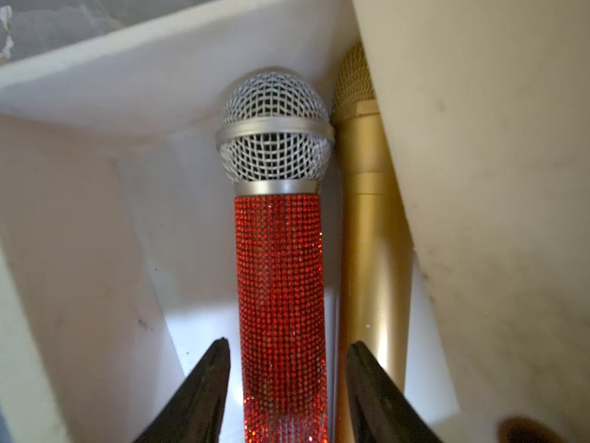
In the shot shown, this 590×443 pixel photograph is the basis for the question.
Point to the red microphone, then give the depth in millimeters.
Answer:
[281, 288], 92 millimeters

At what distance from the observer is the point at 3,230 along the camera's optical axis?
0.200 ft

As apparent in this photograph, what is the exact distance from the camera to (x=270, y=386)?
0.093 meters

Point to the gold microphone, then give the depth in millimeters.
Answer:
[369,230], 108 millimeters

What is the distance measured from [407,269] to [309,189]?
0.182 feet

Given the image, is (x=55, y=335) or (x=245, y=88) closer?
(x=55, y=335)

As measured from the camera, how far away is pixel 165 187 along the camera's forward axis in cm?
13.5

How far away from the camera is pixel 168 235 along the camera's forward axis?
13.7cm

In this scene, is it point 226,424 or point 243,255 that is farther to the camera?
point 226,424

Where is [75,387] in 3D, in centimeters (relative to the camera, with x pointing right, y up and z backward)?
(-6.3, -4.5, -6.9)

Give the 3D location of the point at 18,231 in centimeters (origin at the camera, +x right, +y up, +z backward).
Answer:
(-7.6, -0.3, -6.5)

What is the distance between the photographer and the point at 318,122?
9.4cm

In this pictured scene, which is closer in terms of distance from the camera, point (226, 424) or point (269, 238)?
point (269, 238)

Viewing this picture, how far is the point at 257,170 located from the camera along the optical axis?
9.1 centimetres

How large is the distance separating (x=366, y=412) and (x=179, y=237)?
116 mm

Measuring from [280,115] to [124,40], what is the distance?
4.9 centimetres

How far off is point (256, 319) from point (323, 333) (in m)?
0.030

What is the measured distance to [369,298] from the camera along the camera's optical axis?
10.9 cm

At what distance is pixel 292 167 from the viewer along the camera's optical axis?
9.2cm
